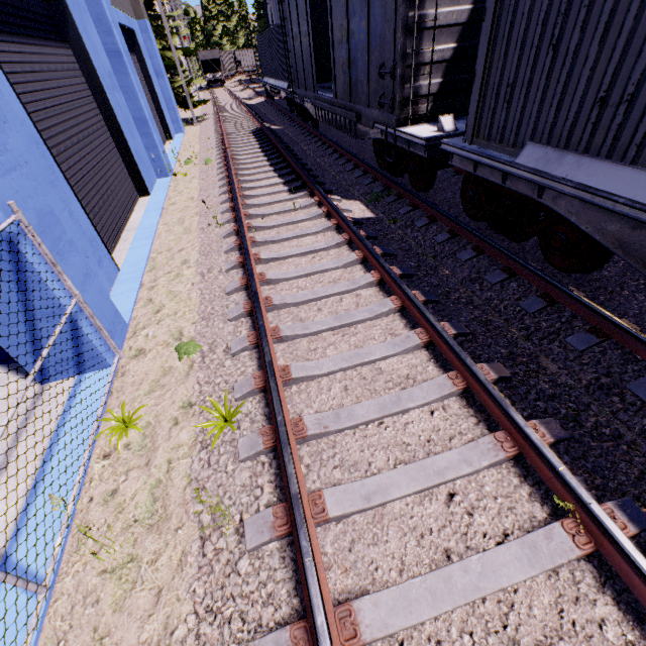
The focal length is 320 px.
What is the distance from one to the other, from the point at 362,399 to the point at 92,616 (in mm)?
2850

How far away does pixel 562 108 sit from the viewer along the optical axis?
3918 mm

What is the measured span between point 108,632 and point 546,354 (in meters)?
4.96

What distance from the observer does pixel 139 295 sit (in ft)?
19.5

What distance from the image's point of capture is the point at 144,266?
263 inches

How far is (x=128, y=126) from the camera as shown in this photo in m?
9.99

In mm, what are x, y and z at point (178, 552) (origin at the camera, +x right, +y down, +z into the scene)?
(-1228, 1947, 2738)

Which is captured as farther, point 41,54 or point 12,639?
point 41,54

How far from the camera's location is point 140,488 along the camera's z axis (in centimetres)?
320

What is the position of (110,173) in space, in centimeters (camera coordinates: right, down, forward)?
(-556, -392, 845)

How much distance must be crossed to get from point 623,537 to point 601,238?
10.3ft

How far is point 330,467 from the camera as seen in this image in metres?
3.06

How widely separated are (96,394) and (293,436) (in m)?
2.78

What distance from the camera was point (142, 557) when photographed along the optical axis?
8.98ft

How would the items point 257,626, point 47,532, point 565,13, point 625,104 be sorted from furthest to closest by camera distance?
point 565,13, point 625,104, point 47,532, point 257,626

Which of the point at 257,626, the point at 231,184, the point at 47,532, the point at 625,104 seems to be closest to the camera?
the point at 257,626

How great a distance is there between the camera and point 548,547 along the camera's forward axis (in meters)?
2.36

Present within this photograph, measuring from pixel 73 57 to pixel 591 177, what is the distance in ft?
37.2

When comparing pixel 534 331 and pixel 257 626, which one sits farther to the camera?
pixel 534 331

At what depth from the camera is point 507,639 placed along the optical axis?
2104 mm

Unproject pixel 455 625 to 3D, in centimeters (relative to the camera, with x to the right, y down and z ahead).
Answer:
(89, 203, 217)

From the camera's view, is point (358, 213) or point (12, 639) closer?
point (12, 639)

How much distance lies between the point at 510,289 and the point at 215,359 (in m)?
4.42
